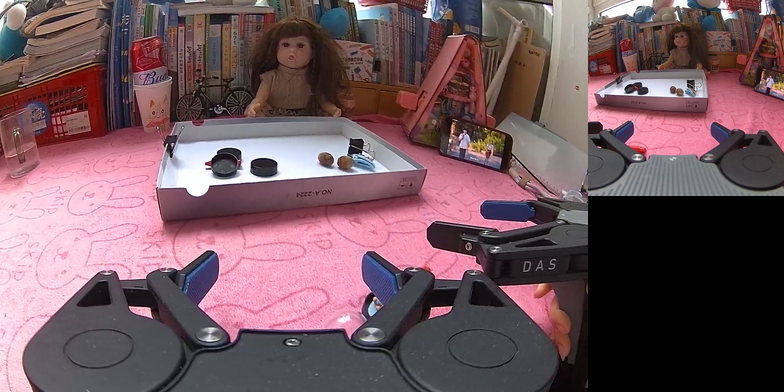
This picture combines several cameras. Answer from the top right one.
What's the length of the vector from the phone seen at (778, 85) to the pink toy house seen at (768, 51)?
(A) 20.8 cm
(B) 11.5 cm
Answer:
(B) 11.5 cm
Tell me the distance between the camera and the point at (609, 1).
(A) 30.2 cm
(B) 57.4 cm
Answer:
(B) 57.4 cm
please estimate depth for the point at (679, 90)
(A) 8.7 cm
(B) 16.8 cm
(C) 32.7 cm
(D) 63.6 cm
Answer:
(C) 32.7 cm
